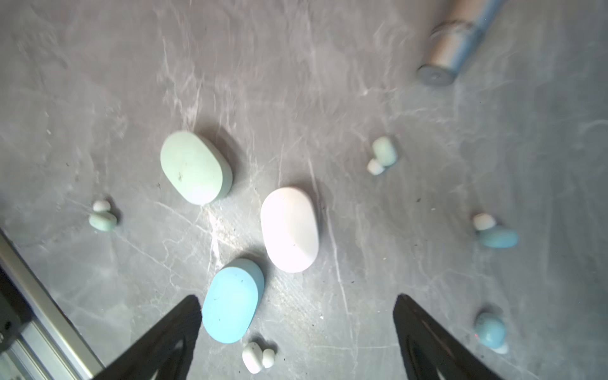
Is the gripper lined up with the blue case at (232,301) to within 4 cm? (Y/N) N
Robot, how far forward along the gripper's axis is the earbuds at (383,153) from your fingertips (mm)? ~87 mm
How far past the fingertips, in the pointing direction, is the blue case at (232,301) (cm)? ~4.7 cm
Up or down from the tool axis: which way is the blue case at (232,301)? Down
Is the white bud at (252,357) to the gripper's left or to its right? Left
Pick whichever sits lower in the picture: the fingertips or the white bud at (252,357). The white bud at (252,357)
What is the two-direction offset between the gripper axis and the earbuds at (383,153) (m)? Right by 0.066 m, then up by 0.036 m
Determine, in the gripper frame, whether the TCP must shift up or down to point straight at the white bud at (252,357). Down
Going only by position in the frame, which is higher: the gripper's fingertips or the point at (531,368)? The gripper's fingertips
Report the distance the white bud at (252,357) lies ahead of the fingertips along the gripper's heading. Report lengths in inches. ~1.4 in
